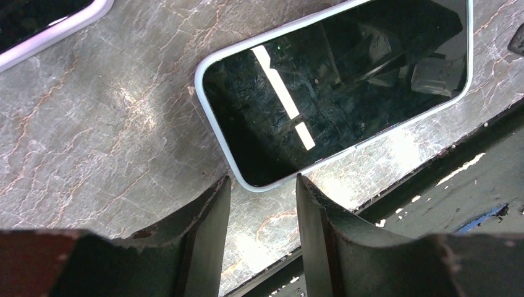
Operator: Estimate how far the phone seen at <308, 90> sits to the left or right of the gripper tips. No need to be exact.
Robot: Right by 1 in.
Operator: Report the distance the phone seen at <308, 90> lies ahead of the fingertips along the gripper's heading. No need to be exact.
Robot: 1 in.
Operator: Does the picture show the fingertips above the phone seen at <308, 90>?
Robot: No.
